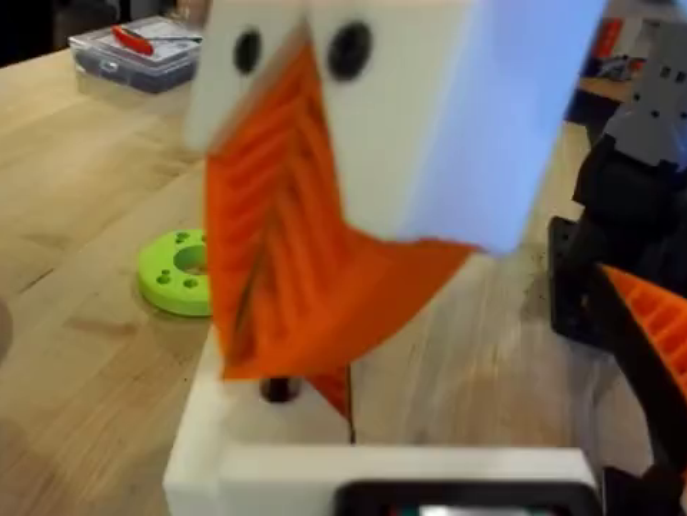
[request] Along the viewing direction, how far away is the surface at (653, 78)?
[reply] The depth is 15.1 in.
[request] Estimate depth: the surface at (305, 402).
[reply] Close to 4.1 in.
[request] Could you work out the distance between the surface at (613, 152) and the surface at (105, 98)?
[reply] Roughly 22.6 in in a straight line.
